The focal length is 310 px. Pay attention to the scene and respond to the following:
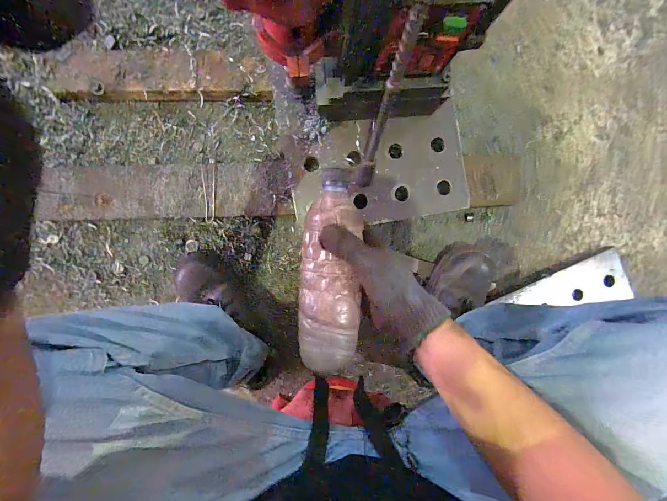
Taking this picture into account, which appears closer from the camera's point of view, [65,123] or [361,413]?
[361,413]

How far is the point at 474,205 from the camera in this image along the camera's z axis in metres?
0.635

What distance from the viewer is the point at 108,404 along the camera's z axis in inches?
9.30

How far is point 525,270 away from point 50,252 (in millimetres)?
933

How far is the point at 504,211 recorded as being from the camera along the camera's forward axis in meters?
0.655

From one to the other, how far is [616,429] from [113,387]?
1.380 feet

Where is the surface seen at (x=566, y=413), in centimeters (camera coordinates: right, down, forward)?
(21.3, 14.8, 28.4)

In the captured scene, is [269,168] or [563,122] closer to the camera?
[269,168]

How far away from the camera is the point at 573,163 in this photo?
666 mm

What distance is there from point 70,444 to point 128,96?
56.2cm

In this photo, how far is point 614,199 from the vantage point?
2.226 feet

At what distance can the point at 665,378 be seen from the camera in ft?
0.836

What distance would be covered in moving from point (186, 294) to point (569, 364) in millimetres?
561

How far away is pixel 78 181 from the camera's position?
558 mm

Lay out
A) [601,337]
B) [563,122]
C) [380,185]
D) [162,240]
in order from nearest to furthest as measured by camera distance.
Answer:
[601,337]
[380,185]
[162,240]
[563,122]

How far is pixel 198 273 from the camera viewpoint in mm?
580

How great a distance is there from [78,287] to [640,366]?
816 millimetres

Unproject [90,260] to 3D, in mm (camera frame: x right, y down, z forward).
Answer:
(-459, 19, 590)

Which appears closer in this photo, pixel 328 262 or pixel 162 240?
pixel 328 262

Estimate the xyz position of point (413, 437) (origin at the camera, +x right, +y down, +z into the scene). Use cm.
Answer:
(9.2, 21.5, 35.9)

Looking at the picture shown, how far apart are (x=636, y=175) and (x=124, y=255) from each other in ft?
3.516

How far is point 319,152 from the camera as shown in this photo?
0.522m

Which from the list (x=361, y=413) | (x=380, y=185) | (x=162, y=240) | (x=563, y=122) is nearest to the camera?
(x=361, y=413)
